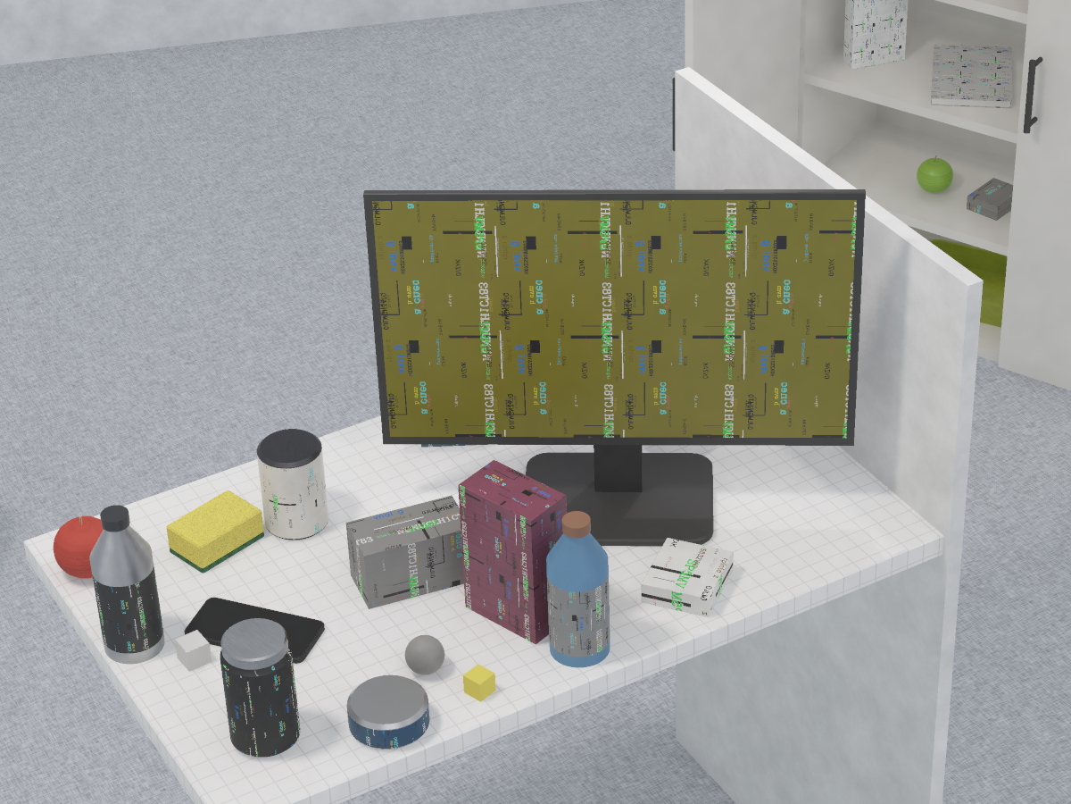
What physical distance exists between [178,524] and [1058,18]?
6.085ft

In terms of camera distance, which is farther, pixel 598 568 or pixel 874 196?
pixel 874 196

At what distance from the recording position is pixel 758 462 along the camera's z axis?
3.126 meters

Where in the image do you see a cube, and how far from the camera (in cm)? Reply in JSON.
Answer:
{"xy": [193, 650], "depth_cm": 283.5}

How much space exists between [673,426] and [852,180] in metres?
1.764

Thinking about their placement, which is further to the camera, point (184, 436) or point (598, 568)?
point (184, 436)

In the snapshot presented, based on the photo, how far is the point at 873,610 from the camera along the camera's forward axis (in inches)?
125.99

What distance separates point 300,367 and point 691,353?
181.4 cm

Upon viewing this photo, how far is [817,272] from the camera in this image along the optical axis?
287.3cm

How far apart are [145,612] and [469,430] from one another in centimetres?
43.6

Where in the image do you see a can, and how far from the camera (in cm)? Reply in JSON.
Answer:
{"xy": [388, 712], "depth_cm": 273.1}

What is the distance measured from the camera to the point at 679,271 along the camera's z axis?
113.38 inches

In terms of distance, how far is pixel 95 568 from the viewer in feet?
9.183

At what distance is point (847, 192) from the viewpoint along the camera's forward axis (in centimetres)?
281.4

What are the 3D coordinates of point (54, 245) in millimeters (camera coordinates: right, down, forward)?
(-915, -298, 5023)

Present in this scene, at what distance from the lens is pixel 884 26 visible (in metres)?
4.511

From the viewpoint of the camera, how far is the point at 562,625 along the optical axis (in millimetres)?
2805

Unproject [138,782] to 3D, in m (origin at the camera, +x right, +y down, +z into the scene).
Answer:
(-0.571, 0.547, 3.799)

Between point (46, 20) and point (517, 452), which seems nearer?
point (517, 452)
